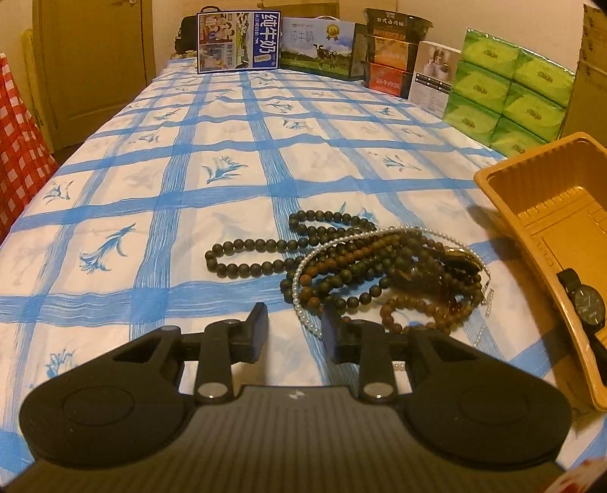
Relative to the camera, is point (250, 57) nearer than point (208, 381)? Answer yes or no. no
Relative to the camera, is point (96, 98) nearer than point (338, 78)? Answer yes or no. no
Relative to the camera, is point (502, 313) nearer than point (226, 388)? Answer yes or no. no
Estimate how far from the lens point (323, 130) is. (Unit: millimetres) 405 millimeters
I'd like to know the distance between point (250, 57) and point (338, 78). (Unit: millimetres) 296 millimeters
